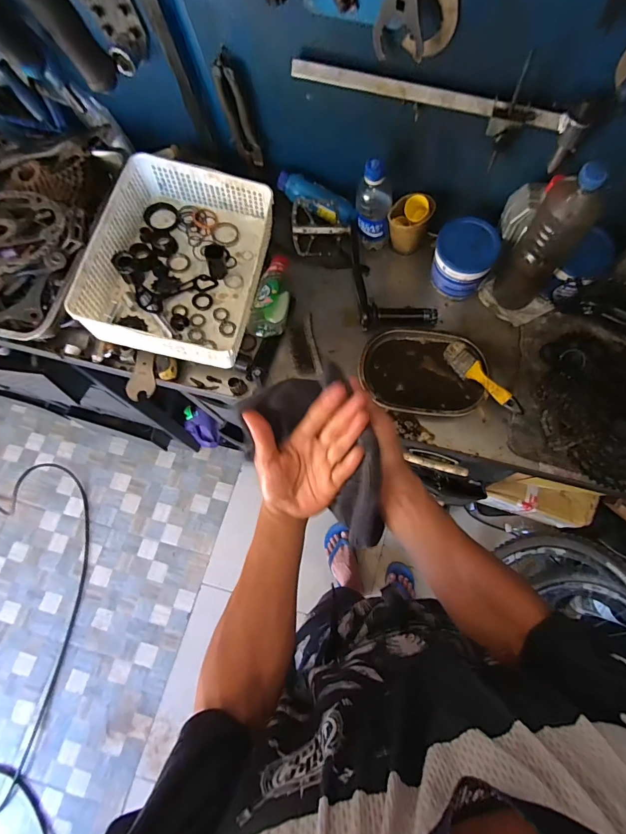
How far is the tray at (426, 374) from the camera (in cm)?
67.9
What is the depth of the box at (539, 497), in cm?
104.3
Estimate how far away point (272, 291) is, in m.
0.683
